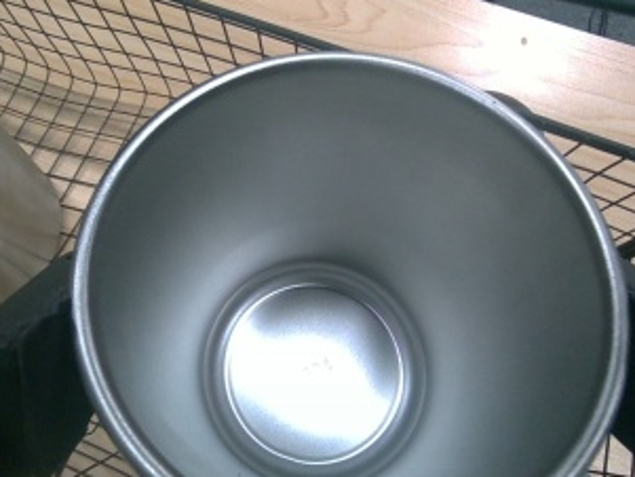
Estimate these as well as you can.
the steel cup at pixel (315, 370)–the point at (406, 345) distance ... 2cm
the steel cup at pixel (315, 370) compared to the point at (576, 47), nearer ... the steel cup at pixel (315, 370)
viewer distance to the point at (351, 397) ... 11cm
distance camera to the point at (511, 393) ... 8cm
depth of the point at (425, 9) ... 25cm
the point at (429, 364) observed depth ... 10cm
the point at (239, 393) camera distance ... 11cm
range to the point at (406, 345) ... 11cm
